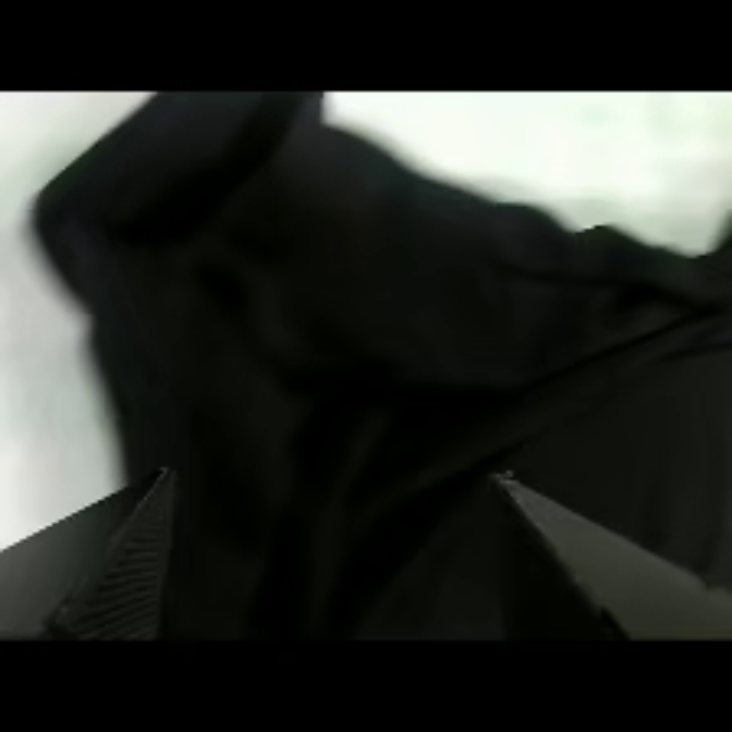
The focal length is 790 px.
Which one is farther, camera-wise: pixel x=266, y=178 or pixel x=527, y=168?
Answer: pixel x=527, y=168
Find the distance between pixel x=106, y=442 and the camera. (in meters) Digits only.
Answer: 0.309
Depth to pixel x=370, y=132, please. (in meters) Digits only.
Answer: 0.378
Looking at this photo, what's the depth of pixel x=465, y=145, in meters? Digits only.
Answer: 0.413
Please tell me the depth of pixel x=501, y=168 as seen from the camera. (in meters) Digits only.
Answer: 0.426
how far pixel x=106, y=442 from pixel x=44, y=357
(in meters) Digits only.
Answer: 0.040
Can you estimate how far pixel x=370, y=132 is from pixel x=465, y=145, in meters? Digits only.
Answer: 0.062
